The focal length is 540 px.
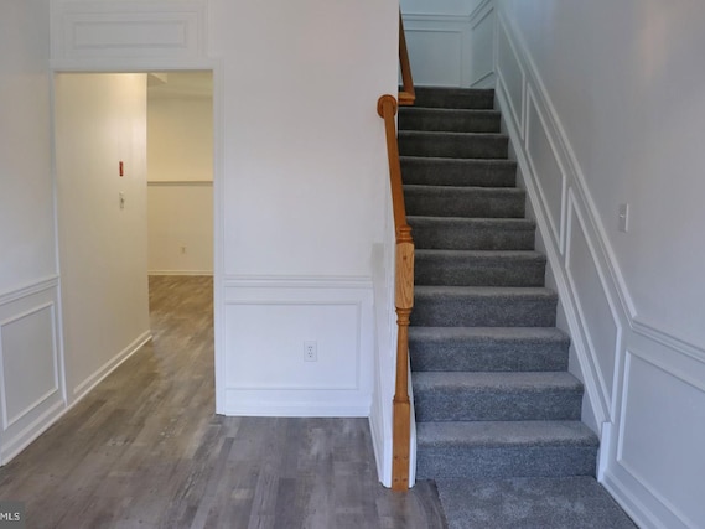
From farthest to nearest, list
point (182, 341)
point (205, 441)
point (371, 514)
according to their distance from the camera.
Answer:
point (182, 341)
point (205, 441)
point (371, 514)

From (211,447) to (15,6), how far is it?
2409 millimetres

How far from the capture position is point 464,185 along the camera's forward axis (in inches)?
148

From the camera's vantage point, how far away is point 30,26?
2755mm

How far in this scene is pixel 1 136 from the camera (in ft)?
8.32

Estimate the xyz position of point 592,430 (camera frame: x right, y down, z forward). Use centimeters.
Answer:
(112, 77, 255)

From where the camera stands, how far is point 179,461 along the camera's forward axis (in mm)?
2590

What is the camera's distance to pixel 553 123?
3102mm

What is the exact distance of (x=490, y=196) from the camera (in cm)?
355

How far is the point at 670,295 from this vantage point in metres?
2.02

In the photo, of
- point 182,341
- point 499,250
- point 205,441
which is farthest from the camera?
point 182,341

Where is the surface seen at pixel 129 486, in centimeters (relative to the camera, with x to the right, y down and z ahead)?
(-99, 98, 236)

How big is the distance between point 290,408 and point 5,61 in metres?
2.33

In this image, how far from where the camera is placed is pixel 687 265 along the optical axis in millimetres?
1934

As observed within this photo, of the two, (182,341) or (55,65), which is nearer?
(55,65)

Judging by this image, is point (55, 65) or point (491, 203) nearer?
point (55, 65)

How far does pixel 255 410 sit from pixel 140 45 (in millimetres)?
2169

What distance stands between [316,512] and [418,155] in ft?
8.50

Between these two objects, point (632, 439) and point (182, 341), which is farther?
point (182, 341)

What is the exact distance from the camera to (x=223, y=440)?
2835 millimetres

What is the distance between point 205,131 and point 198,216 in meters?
1.26

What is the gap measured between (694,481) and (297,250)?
81.5 inches

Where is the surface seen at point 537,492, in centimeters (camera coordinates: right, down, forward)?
(80, 100, 238)
